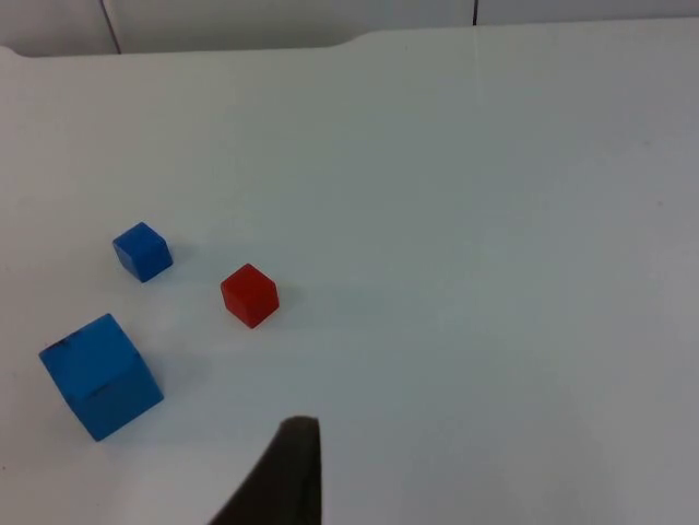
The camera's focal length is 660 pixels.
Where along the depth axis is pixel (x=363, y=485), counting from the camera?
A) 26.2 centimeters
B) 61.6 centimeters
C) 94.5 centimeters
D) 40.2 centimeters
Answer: D)
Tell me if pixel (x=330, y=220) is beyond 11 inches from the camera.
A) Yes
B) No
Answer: A)
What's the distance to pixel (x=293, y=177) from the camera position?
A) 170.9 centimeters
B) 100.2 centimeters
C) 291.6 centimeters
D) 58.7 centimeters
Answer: D)
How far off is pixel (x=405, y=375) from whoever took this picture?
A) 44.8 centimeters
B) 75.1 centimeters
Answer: A)
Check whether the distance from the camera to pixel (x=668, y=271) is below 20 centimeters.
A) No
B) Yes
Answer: A)
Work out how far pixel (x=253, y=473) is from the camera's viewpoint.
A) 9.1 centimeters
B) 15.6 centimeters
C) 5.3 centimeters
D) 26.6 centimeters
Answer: A)
